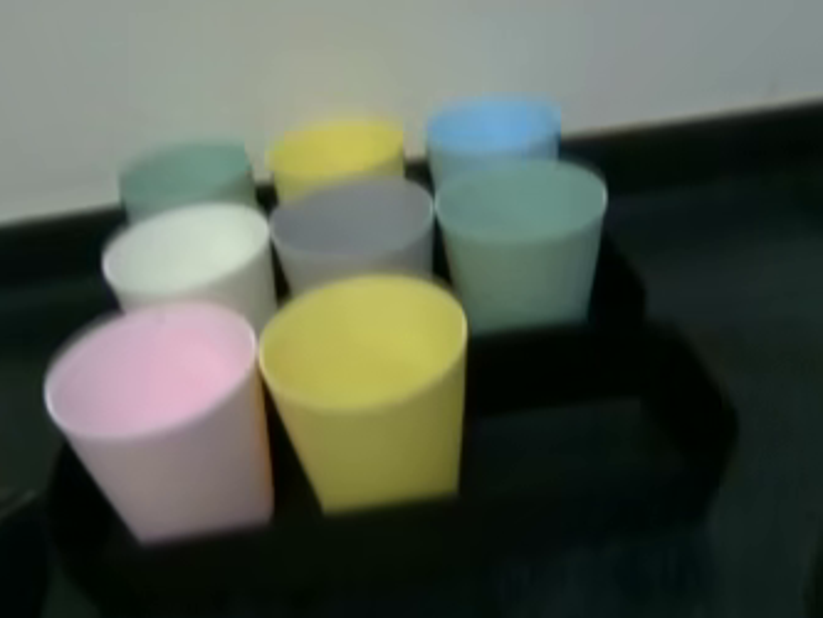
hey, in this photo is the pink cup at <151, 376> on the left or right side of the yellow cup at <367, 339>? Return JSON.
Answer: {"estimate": "left"}
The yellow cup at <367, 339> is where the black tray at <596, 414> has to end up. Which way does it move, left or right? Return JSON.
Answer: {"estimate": "left"}
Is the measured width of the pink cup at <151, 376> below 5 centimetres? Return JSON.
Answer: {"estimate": false}
